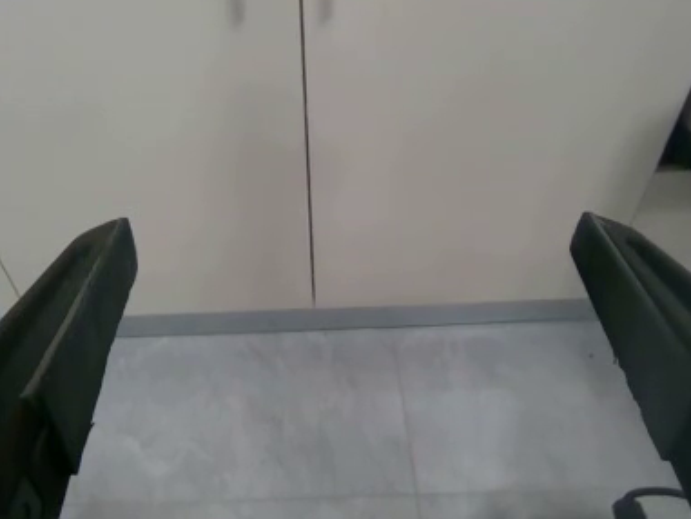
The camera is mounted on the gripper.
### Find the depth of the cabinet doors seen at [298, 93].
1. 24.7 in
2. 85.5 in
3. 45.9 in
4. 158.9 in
1

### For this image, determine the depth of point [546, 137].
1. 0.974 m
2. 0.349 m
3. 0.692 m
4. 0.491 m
3

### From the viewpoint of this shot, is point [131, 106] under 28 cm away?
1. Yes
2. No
2

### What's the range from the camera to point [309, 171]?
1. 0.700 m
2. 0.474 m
1

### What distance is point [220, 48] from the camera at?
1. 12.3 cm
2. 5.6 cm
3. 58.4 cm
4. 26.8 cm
3

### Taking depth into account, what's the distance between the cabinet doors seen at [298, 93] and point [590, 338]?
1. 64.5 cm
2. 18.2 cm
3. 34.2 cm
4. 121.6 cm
1

